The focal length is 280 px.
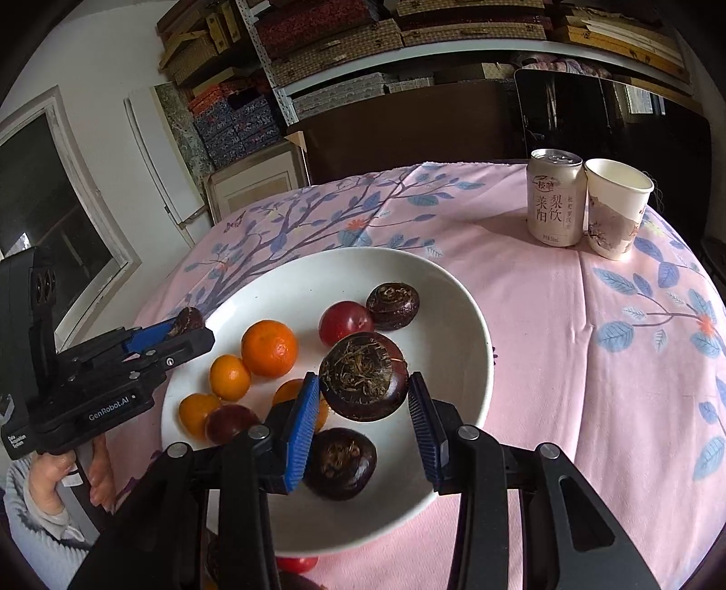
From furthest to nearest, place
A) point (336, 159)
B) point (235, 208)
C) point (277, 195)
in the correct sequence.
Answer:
point (235, 208) > point (336, 159) > point (277, 195)

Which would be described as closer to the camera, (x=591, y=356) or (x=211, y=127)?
(x=591, y=356)

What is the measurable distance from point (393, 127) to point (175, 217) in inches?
44.80

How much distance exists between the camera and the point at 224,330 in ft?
0.829

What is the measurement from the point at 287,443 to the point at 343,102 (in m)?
1.208

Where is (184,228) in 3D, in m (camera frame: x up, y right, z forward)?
(0.431, -0.954, 1.215)

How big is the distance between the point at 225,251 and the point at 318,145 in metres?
0.800

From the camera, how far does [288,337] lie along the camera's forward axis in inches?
7.80

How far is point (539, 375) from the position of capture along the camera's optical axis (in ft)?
0.505

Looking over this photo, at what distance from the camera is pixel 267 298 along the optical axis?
0.273 m

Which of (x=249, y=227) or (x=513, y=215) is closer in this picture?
(x=513, y=215)

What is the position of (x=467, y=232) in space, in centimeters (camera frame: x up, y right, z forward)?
(8.4, 11.2, 28.3)

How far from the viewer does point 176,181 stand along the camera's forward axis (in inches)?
43.46

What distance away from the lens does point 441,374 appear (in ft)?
0.557

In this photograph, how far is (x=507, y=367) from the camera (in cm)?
16.7

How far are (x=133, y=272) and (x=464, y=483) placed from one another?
146.2 centimetres

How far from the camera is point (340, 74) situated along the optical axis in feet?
2.577
